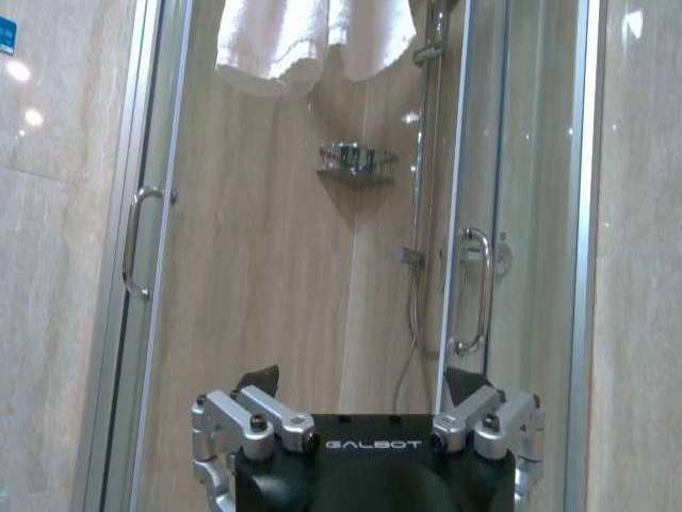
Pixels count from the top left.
depth reading for the point at [167, 172] (meters):
0.622
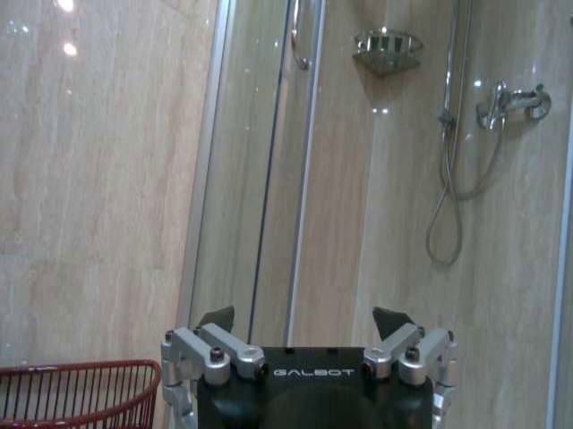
depth reading for the point at [518, 135] (meters):
0.997
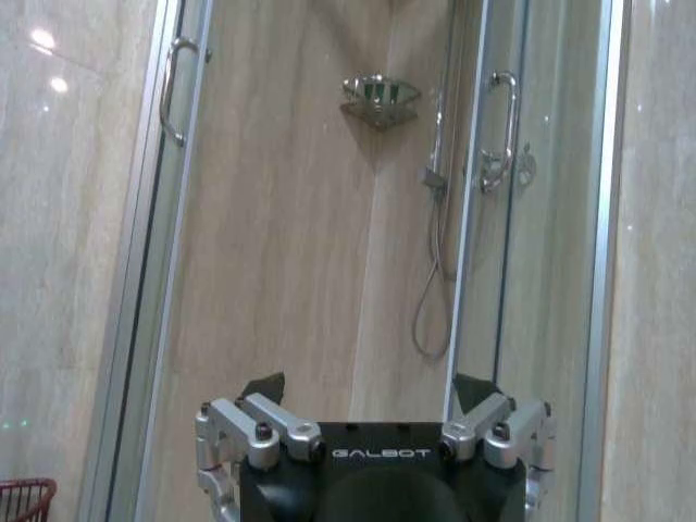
depth reading for the point at [303, 98] (meters):
1.322
